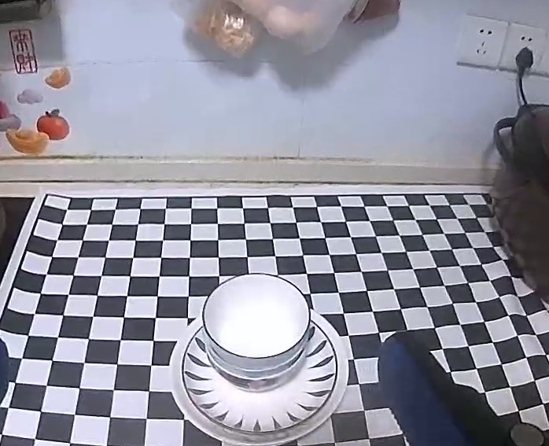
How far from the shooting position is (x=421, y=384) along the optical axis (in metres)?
0.102

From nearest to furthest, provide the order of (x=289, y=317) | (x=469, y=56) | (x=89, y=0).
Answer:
(x=289, y=317)
(x=89, y=0)
(x=469, y=56)

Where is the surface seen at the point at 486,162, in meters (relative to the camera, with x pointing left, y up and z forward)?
(-0.425, 0.112, 0.888)

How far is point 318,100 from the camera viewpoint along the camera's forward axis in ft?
2.545

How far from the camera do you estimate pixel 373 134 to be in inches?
32.67

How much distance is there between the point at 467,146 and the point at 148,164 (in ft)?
1.953

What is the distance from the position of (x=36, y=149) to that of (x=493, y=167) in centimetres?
87.8

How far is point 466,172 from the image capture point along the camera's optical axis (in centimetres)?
88.9

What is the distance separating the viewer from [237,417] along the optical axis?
19.47 inches

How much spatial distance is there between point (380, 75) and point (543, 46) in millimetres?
321

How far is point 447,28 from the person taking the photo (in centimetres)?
69.9

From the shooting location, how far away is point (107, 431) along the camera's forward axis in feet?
1.593

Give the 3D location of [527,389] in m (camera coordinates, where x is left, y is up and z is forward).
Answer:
(-0.350, -0.225, 0.563)

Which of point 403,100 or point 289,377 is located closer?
point 289,377

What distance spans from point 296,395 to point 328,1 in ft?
1.603

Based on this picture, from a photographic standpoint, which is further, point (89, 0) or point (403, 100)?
point (403, 100)

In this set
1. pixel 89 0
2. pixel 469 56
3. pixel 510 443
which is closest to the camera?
pixel 510 443

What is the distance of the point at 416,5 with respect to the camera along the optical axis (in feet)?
2.201

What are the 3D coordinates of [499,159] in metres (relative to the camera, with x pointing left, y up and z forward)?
(-0.453, 0.118, 0.884)

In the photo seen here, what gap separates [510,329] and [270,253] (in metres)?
0.385

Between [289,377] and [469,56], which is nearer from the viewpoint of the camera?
[289,377]

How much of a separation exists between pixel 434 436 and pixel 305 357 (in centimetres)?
48.2

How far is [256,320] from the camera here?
0.483 meters
